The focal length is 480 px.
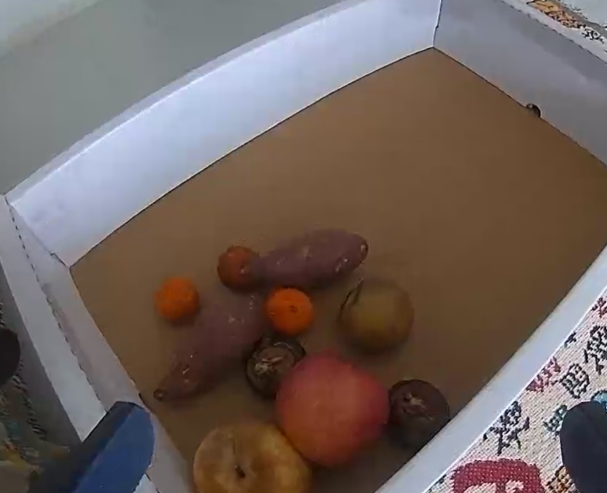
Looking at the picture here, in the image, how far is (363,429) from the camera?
24.5 cm

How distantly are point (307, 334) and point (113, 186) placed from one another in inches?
7.50

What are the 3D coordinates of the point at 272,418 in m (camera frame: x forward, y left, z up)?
(0.303, 0.022, -0.112)

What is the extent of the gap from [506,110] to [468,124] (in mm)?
52

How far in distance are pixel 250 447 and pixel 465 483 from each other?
14.2 centimetres

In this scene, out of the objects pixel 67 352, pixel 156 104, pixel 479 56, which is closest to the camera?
pixel 67 352

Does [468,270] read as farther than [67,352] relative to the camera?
Yes

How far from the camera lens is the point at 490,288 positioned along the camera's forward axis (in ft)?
1.128

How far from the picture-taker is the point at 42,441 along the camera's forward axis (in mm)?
574

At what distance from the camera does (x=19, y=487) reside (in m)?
0.434

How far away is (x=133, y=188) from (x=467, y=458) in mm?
324

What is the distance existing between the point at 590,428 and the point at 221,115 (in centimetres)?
36.4

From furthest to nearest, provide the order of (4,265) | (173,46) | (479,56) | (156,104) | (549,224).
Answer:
(173,46), (479,56), (549,224), (156,104), (4,265)

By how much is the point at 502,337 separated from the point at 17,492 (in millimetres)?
530

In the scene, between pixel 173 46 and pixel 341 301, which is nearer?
pixel 341 301

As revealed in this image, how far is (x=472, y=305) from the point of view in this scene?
0.338 metres

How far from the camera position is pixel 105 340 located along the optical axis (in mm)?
341

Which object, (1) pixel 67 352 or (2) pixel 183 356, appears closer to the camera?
(1) pixel 67 352

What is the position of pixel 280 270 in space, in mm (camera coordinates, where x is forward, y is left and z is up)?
(328, 15, -16)

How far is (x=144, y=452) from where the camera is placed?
10.6 cm

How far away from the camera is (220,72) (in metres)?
0.355

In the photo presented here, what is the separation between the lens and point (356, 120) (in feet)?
1.463

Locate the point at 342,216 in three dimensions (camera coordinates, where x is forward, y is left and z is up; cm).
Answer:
(38.7, -3.1, 2.4)
